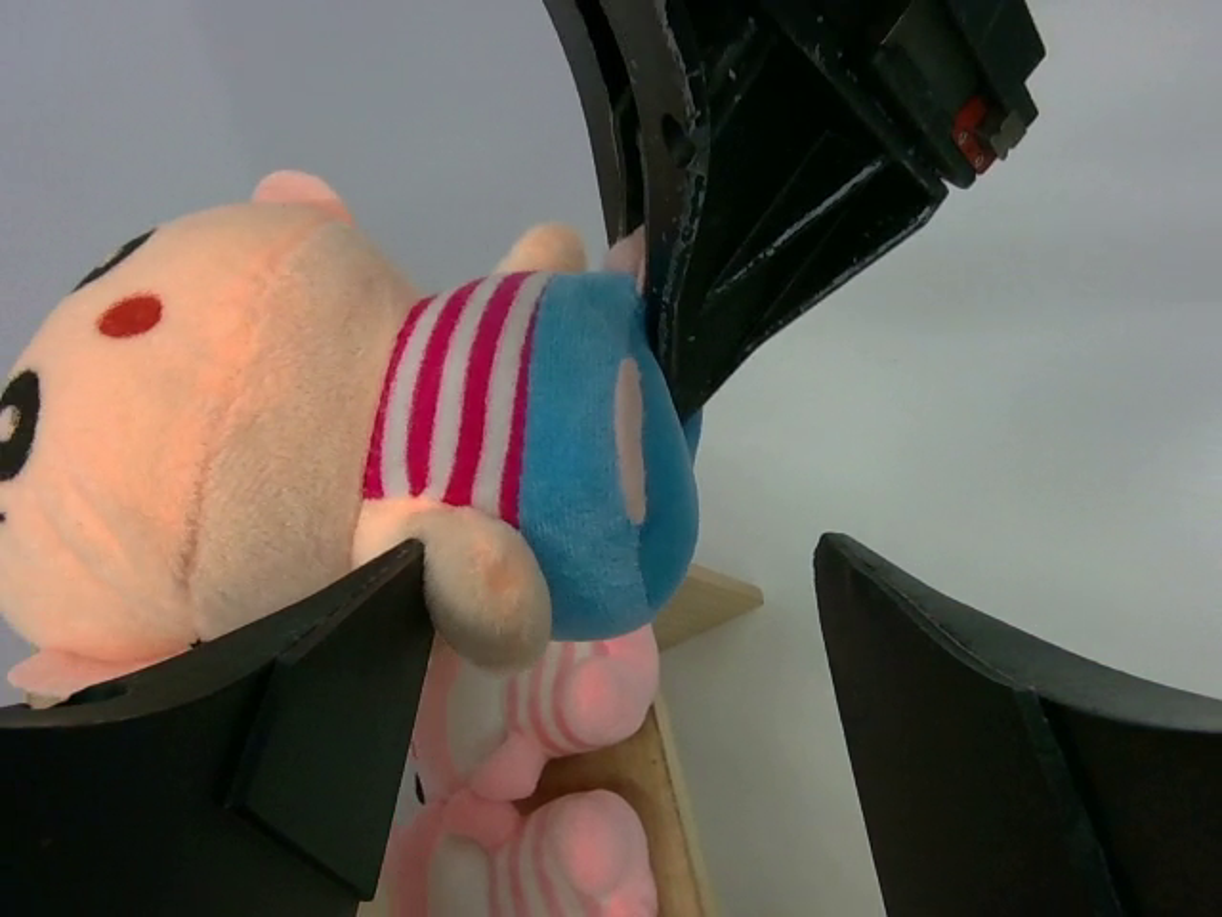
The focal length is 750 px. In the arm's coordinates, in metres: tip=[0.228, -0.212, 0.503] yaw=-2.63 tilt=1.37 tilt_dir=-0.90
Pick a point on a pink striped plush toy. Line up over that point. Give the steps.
Pink striped plush toy: pixel (243, 409)
Going straight down, the gripper lands at: (625, 555)
Offset right in the image ≈ -0.040 m
Offset up in the image ≈ 0.020 m
Image right, in the arm's axes = (cos(yaw), sin(yaw)) = (cos(-2.63), sin(-2.63)) = (-0.872, -0.490)
Image up, in the arm's axes = (-sin(yaw), cos(yaw)) = (0.490, -0.872)
Move = offset right * image right + offset up * image up = -0.040 * (-0.872, -0.490) + 0.020 * (0.490, -0.872) = (0.045, 0.002) m
Goal = tip + move = (0.228, -0.212) + (0.045, 0.002) = (0.273, -0.210) m
Length of the move = sqrt(0.045^2 + 0.002^2) = 0.045 m
Lined up before moving (within 0.02 m)? 0.045 >= 0.02, so no
